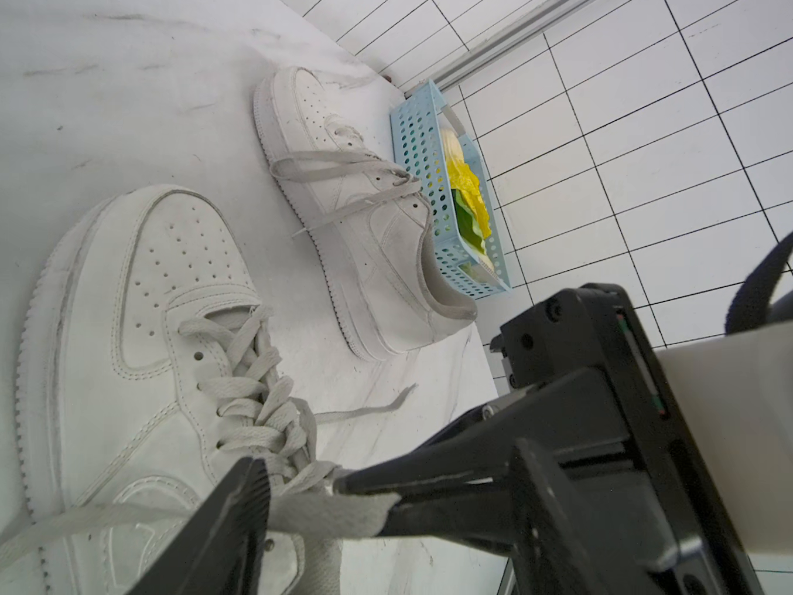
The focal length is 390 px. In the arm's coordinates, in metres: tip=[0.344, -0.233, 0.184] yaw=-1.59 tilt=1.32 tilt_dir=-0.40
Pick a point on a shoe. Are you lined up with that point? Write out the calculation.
Shoe: at (360, 205)
Going straight down, the gripper lands at: (131, 502)
Offset right in the image ≈ 0.106 m
Offset up in the image ≈ 0.203 m
Image right, in the arm's axes = (cos(yaw), sin(yaw)) = (cos(-1.59), sin(-1.59)) = (-0.019, -1.000)
Image up, in the arm's axes = (-sin(yaw), cos(yaw)) = (1.000, -0.019)
Move = offset right * image right + offset up * image up = 0.106 * (-0.019, -1.000) + 0.203 * (1.000, -0.019) = (0.201, -0.110) m
Goal = tip + move = (0.344, -0.233) + (0.201, -0.110) = (0.545, -0.343) m
Length of the move = sqrt(0.201^2 + (-0.110)^2) = 0.229 m
Lined up (within 0.02 m)? 0.229 >= 0.02, so no
